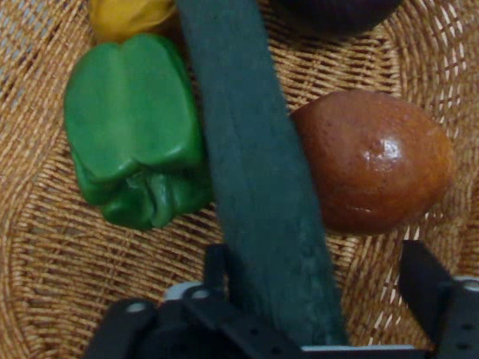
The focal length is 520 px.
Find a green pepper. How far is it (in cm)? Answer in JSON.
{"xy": [134, 127], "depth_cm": 22.7}
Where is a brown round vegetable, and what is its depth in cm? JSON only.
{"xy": [371, 162], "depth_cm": 21.3}
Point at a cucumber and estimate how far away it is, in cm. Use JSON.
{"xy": [255, 169], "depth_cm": 17.8}
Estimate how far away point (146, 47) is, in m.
0.24
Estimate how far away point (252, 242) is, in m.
0.18
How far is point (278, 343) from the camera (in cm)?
11.1
